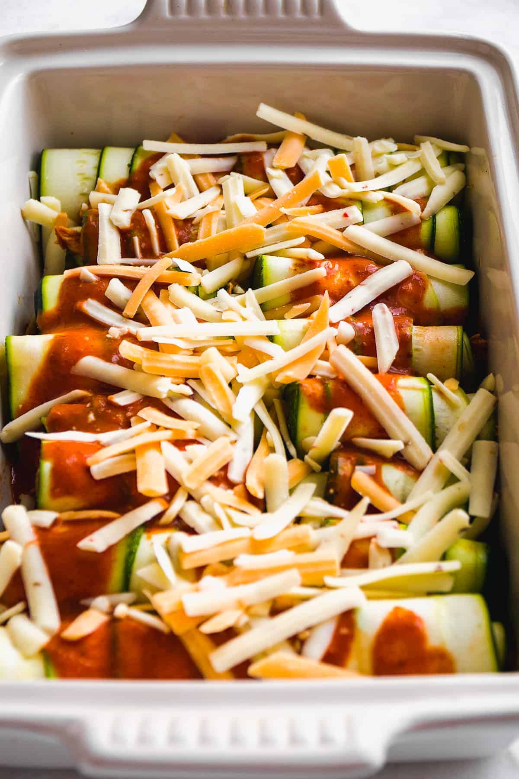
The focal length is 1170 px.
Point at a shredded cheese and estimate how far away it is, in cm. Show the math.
Location: (285, 627)
Endpoints: (212, 663), (360, 590)
Span in pixels = sqrt((360 - 212)^2 + (663 - 590)^2) = 165 px
Real span: about 5.6 cm
Distance = focal length * real span / span in pixels = 1170 * 5.6 / 165 = 39.7 cm
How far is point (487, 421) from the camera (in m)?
0.459
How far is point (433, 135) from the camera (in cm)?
55.4
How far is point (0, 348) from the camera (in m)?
0.488
